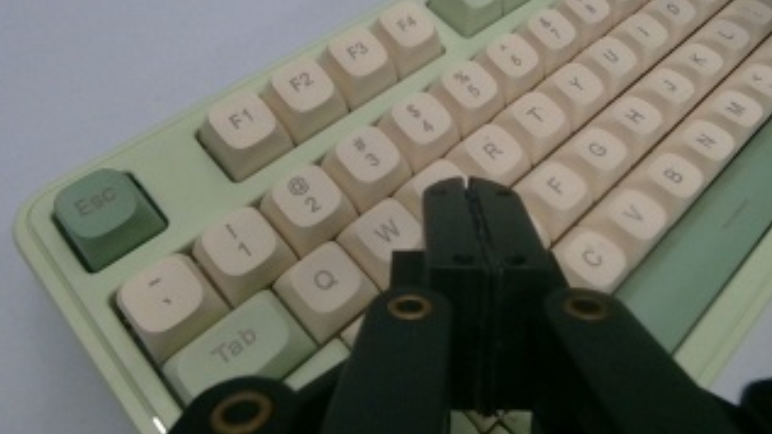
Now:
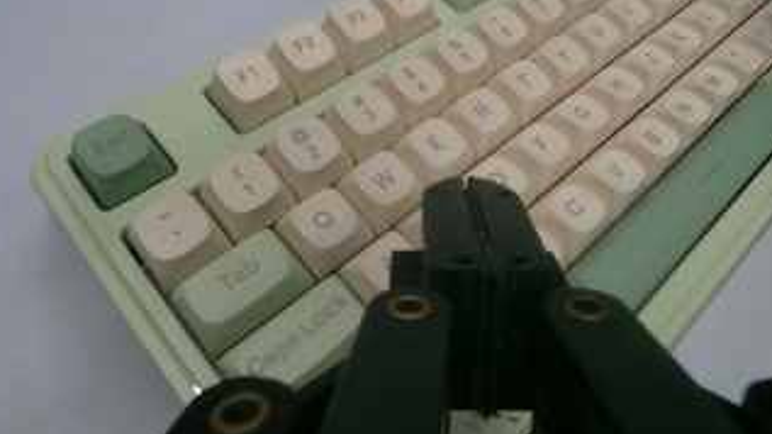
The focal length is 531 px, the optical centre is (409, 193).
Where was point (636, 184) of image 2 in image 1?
[657, 229]
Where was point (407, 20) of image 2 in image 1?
[411, 51]
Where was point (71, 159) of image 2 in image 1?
[55, 217]
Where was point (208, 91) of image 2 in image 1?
[199, 134]
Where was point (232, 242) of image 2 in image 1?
[228, 306]
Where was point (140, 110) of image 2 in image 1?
[127, 159]
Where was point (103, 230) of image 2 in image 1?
[89, 295]
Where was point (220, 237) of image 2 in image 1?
[215, 302]
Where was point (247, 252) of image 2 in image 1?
[243, 319]
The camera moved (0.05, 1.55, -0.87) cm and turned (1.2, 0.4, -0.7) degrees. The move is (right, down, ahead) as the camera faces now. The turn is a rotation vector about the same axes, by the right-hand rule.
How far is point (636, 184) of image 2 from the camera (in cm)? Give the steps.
In image 1: (657, 229)
Lens distortion: small
Corrected for the turn = (657, 229) rotated by (-1.2, -0.4, 0.7) degrees = (652, 243)
Disparity in y = 243 - 184 = 59 px
Pixels from centre = 243 - 193 = 50 px
Depth = (focal length × move down - pixels from centre × move ahead) / disparity = (531 × 1.55 - 50 × (-0.87)) / 59 = (823.05 - (-43.5)) / 59 = 866.55 / 59 = 14.7 cm
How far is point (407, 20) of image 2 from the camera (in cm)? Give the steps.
In image 1: (411, 51)
Lens distortion: small
Corrected for the turn = (411, 51) rotated by (-1.2, -0.4, 0.7) degrees = (409, 63)
Disparity in y = 63 - 20 = 43 px
Pixels from centre = 63 - 193 = -130 px
Depth = (focal length × move down - pixels from centre × move ahead) / disparity = (531 × 1.55 - (-130) × (-0.87)) / 43 = (823.05 - 113.1) / 43 = 709.95 / 43 = 16.5 cm
